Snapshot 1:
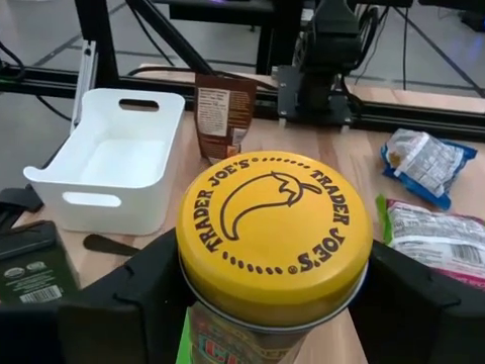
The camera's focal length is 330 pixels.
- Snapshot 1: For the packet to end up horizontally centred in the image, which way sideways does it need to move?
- left
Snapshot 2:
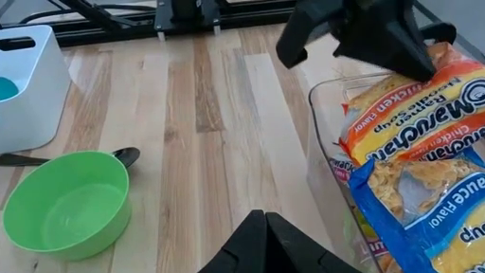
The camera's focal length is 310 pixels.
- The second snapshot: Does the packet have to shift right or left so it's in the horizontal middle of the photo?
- left
